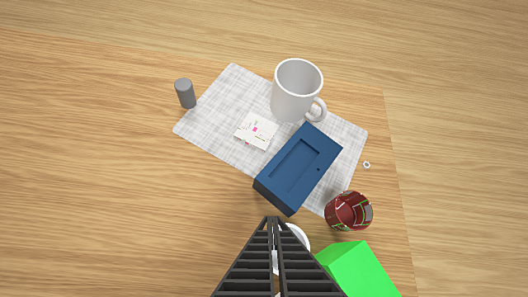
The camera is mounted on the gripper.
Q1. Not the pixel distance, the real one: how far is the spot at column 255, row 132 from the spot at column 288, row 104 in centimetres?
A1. 8.4

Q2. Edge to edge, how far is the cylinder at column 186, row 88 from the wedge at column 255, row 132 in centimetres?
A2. 10.0

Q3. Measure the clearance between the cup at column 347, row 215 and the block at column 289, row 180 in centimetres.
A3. 3.6

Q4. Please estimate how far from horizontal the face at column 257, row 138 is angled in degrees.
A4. 8

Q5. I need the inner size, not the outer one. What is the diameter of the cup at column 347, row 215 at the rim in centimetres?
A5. 5.8

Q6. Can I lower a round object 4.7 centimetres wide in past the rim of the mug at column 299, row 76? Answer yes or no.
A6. Yes.

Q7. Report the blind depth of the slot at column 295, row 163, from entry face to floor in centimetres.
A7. 0.8

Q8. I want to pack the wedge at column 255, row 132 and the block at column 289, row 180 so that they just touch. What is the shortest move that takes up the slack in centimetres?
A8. 2.5

